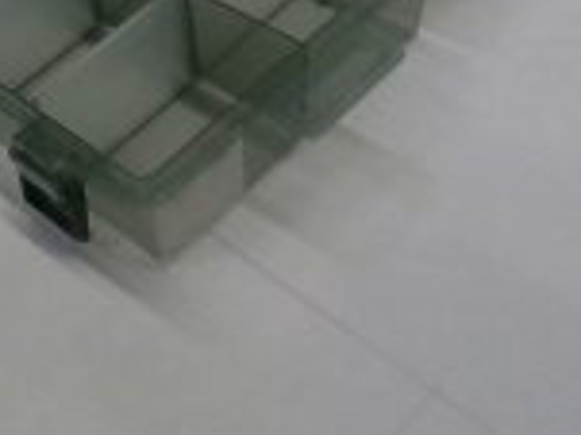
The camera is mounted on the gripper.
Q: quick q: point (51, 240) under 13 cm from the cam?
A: No
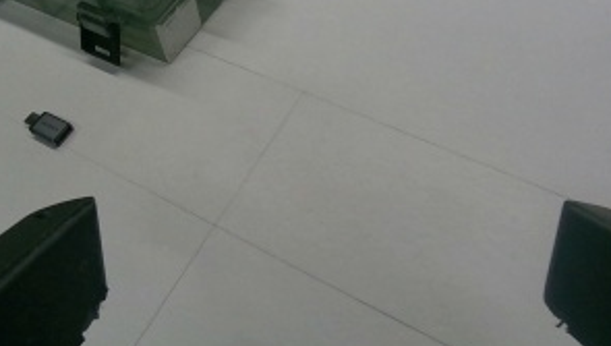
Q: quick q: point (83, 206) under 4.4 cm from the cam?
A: No
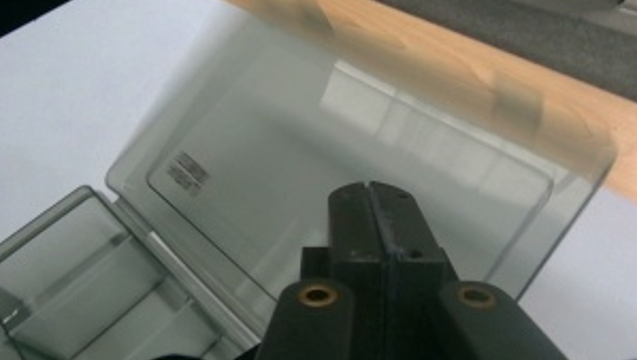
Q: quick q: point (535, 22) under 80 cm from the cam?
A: No
